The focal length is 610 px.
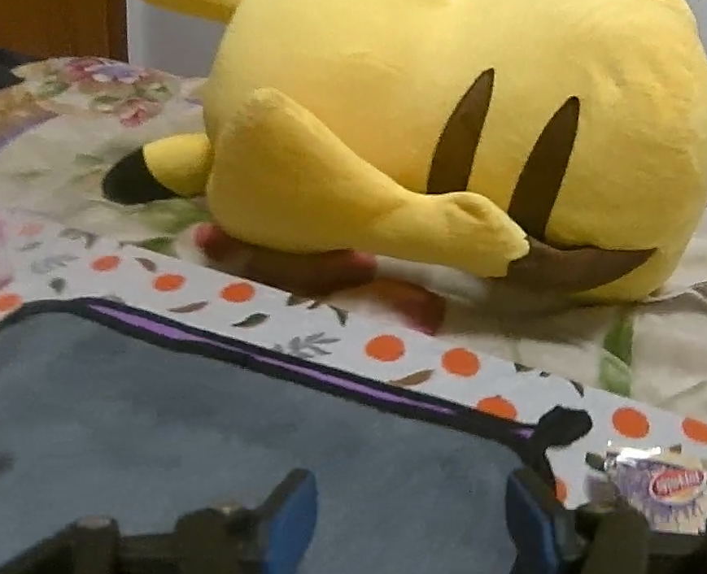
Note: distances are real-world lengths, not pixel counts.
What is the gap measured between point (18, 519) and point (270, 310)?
19.3 centimetres

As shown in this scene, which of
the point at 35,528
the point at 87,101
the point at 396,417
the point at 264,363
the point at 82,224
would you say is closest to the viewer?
the point at 35,528

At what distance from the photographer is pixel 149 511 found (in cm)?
21.3

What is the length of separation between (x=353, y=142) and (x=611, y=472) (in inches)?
10.10

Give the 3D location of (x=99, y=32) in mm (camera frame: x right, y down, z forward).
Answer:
(-790, -789, 1622)

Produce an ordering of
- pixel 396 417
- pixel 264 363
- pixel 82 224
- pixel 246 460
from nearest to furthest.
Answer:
pixel 246 460
pixel 396 417
pixel 264 363
pixel 82 224

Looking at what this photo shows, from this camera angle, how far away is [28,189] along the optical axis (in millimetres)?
549

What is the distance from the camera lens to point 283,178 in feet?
1.121

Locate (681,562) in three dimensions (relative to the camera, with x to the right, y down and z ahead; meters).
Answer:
(0.053, 0.044, 0.079)

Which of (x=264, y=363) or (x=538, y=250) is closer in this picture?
(x=264, y=363)

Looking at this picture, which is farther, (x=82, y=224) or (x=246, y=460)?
(x=82, y=224)

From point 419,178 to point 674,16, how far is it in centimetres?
21.5

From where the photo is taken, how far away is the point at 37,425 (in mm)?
248

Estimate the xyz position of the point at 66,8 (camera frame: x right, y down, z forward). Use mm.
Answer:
(-846, -819, 1476)

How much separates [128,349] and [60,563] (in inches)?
9.33

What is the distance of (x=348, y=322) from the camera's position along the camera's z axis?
34.7cm

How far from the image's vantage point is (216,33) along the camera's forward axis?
1.634 metres

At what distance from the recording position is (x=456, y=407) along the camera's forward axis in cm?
28.3

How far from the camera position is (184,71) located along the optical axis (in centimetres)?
173.5

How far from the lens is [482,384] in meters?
0.307

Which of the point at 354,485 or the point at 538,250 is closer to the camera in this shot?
the point at 354,485

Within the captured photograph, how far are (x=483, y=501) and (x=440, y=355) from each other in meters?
0.111

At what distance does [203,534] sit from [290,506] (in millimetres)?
29
